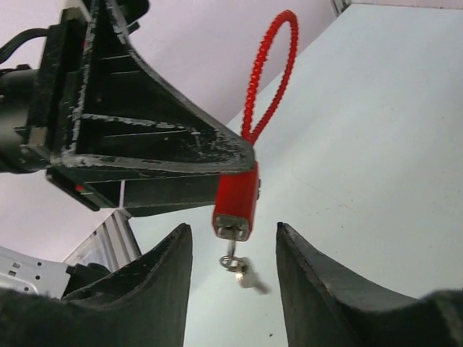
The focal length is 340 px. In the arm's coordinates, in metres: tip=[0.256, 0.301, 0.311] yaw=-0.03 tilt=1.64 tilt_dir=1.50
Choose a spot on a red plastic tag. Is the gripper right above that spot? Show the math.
Red plastic tag: at (238, 193)
Spot straight below the gripper: (233, 230)
Gap right in the picture ~ 0.007 m
Gap up in the picture ~ 0.012 m
Picture right, in the arm's axes = (cos(yaw), sin(yaw)) = (cos(-0.03), sin(-0.03)) = (1.000, -0.030)
Picture up, in the arm's axes = (-sin(yaw), cos(yaw)) = (0.030, 1.000)
Move = gap right * picture right + gap up * picture up = 0.007 * (1.000, -0.030) + 0.012 * (0.030, 1.000) = (0.007, 0.012) m
New position = tip + move = (0.256, 0.301) + (0.007, 0.012) = (0.263, 0.313) m
Length of the move = sqrt(0.007**2 + 0.012**2) = 0.014 m
Lined up (within 0.02 m)? 0.014 < 0.02, so yes
